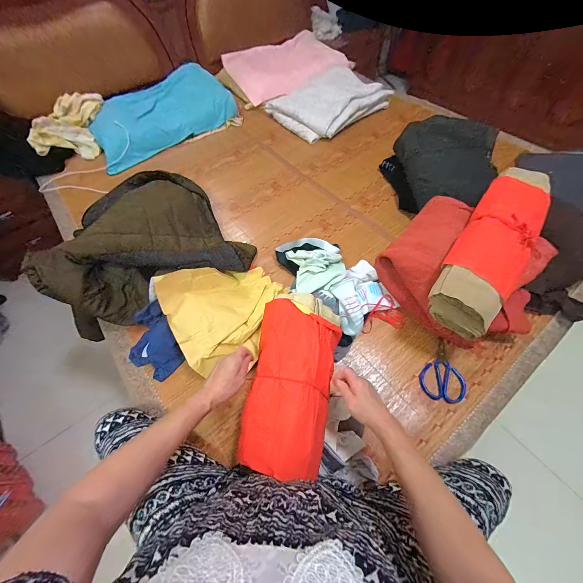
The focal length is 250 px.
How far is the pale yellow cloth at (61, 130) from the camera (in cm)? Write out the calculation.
Opposite edges: (26, 140), (95, 140)
Physical size ≈ 29.9 cm
Size in the image = 95 - 26 = 69 px
Depth = focal length × physical size / size in the image = 250 × 29.9 / 69 = 108.3 cm
